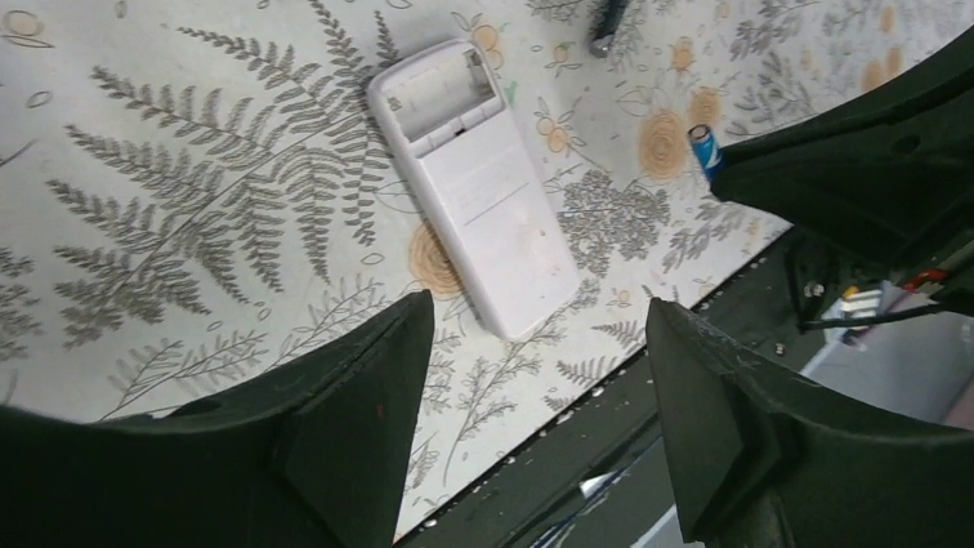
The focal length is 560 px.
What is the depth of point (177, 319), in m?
0.194
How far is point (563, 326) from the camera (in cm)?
30.0
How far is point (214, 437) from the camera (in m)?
0.054
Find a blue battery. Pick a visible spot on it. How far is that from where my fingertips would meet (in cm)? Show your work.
Where the fingertips would meet: at (540, 314), depth ≈ 14.9 cm
Blue battery: at (704, 142), depth ≈ 22.9 cm
Forward = object depth − fingertip depth = 22.9 − 14.9 = 8.0 cm
Right of the fingertips ≈ 6.6 cm
Down from the fingertips ≈ -6.1 cm
Total distance = √(forward² + right² + down²) = √(8.0² + 6.6² + (-6.1)²) = 12.0 cm
